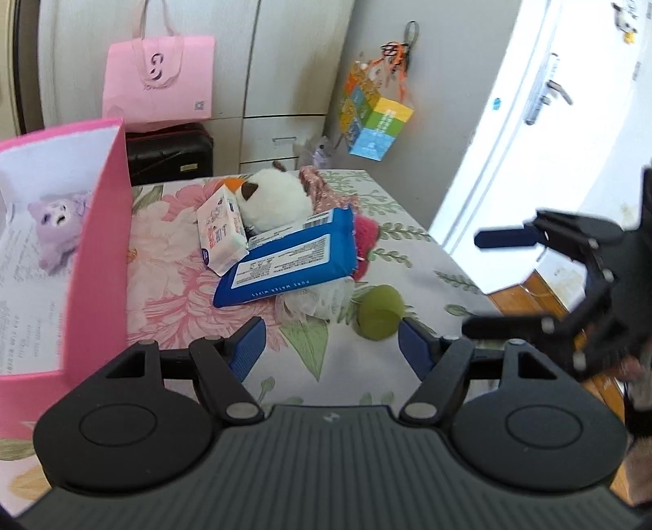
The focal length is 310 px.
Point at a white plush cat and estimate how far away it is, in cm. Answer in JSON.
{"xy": [277, 200], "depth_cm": 28.4}
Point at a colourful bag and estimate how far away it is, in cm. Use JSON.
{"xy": [376, 122], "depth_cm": 73.7}
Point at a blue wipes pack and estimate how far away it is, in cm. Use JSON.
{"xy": [289, 265], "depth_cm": 23.0}
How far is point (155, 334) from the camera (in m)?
0.21
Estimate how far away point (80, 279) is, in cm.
12.2
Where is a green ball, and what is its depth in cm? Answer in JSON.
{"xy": [381, 312], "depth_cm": 24.5}
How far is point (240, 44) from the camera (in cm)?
76.1
